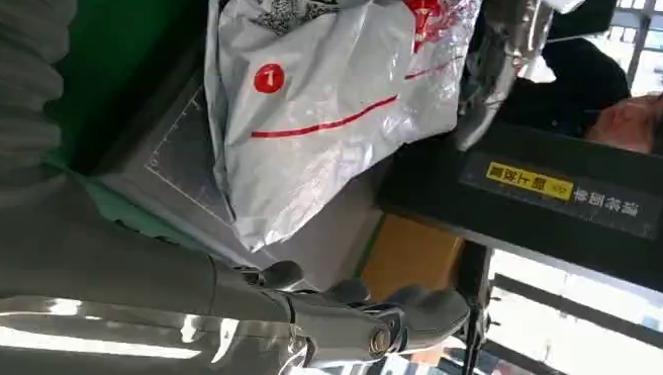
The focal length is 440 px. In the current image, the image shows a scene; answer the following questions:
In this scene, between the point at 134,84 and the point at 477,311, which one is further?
the point at 477,311

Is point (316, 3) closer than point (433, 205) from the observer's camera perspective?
Yes

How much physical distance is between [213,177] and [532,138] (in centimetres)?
37.3

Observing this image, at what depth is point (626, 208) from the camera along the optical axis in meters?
0.427

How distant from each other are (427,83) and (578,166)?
0.672ft

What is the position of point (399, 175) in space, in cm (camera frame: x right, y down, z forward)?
(8.6, -1.5, 54.5)

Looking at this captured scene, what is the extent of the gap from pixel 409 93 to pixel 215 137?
0.179 meters

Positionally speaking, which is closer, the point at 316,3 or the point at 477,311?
the point at 316,3

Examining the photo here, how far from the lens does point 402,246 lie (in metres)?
0.656

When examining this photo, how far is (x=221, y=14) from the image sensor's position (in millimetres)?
243

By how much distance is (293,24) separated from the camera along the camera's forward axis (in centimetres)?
26.1

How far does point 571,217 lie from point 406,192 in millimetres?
183

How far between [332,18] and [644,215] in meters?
0.370

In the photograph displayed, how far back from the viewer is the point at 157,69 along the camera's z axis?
0.893ft

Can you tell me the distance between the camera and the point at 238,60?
25.3 centimetres

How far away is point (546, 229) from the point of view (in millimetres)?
448

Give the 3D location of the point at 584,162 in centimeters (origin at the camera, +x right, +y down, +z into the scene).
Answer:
(27.7, -2.8, 46.1)

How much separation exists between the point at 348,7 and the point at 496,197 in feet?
0.993

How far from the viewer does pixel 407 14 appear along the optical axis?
296mm

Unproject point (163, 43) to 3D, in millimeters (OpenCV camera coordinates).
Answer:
(-106, -91, 277)

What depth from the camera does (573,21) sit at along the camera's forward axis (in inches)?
25.91
